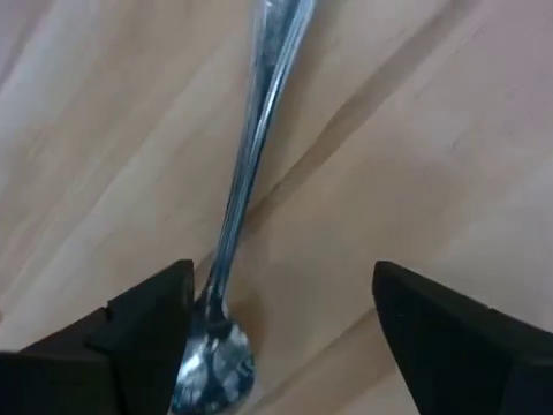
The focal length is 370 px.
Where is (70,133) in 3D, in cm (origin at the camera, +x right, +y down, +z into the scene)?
(-6.7, -2.4, 11.7)

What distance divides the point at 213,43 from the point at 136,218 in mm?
61

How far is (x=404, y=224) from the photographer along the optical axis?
0.117m

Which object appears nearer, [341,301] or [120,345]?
[120,345]

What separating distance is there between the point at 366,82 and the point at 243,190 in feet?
0.156

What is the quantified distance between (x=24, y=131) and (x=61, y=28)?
0.036 meters

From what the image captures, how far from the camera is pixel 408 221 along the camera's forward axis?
0.117 metres

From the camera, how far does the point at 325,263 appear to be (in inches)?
4.78

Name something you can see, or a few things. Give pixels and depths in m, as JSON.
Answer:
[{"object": "silver spoon", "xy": [243, 195], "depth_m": 0.115}]

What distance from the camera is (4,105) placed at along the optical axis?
11.6 centimetres

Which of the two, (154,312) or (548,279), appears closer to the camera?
(154,312)

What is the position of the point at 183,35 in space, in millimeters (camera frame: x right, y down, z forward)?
(-27, -51, 108)

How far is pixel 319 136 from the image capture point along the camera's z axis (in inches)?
4.43

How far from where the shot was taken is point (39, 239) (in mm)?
126

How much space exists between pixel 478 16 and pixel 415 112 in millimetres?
28

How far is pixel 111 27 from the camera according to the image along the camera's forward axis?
0.108 metres

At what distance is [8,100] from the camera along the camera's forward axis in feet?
0.378
